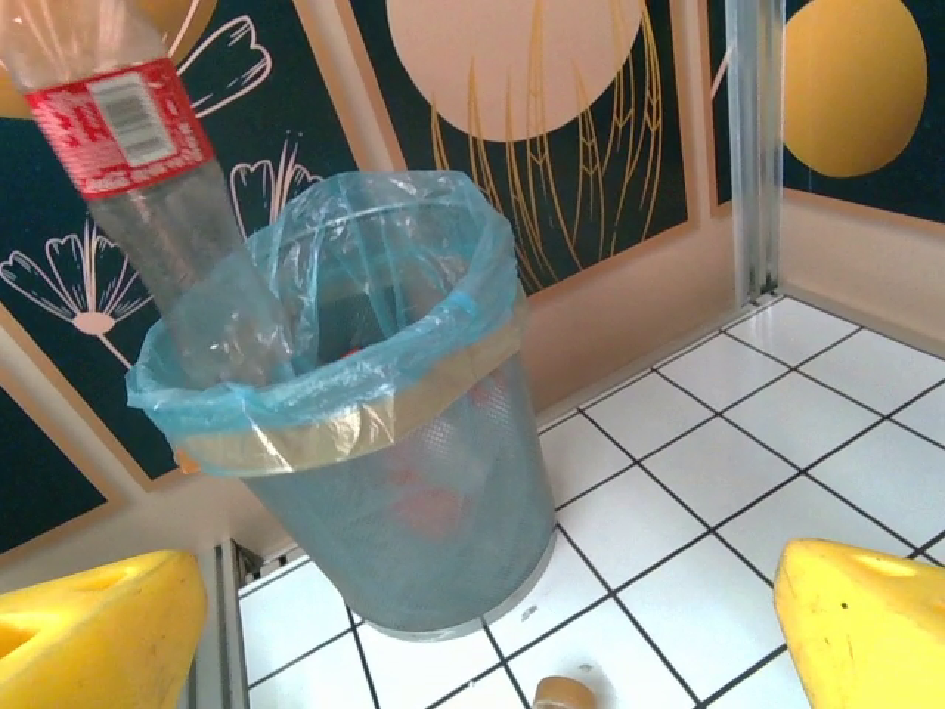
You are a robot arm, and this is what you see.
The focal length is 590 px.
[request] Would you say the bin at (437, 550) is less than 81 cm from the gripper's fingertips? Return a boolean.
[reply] True
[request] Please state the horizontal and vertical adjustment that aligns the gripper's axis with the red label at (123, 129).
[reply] Left: 15.3 cm; up: 5.1 cm
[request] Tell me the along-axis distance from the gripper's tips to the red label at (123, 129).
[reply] 19.8 cm
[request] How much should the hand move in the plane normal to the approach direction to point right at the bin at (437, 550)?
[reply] Left: 2.7 cm; down: 22.5 cm
